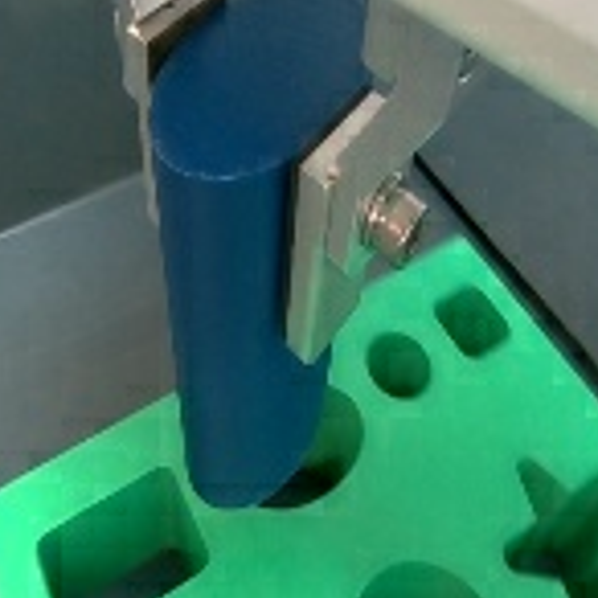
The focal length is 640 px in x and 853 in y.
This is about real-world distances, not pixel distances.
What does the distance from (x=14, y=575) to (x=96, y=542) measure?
35 mm

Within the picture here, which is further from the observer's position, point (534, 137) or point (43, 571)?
point (534, 137)

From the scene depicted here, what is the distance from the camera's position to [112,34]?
0.338 m

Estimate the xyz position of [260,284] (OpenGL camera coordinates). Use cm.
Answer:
(-0.8, 0.2, -13.0)

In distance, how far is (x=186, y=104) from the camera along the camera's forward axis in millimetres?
125

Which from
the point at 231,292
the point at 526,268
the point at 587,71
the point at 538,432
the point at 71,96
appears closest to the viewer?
the point at 587,71

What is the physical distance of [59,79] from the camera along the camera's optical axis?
0.330 metres

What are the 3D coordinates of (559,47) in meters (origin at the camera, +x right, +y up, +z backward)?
(0.028, 0.020, -0.076)

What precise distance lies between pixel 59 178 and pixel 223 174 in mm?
270

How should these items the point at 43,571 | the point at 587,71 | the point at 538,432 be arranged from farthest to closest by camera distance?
the point at 538,432
the point at 43,571
the point at 587,71

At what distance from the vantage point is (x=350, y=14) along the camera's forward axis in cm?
14.2

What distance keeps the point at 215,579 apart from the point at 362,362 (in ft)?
0.306

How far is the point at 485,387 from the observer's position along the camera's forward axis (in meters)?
0.267

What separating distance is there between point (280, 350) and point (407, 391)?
155 mm

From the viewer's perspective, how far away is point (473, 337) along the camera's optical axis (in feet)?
1.000

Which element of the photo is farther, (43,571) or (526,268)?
(526,268)

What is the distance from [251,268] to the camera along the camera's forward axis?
4.97 inches

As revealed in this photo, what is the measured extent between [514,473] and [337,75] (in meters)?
0.160

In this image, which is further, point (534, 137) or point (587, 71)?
point (534, 137)

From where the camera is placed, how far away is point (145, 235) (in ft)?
1.177

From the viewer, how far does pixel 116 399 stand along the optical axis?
11.74 inches

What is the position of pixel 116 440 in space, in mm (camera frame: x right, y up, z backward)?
(-68, -39, -230)
